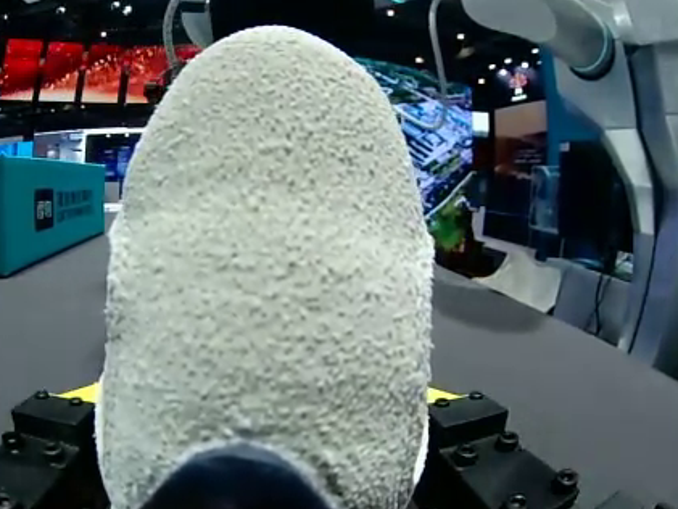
The camera is separated from the spot at <463, 479> by 0.054 meters.
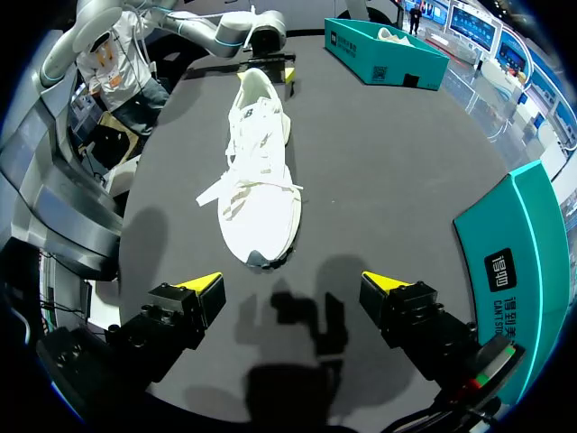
The camera is separated from the spot at <208, 92> by 0.459 meters.
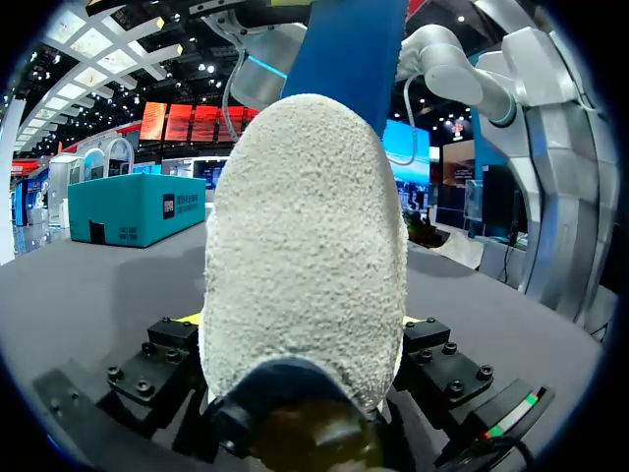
The camera is separated from the spot at <410, 278> by 0.263 meters.
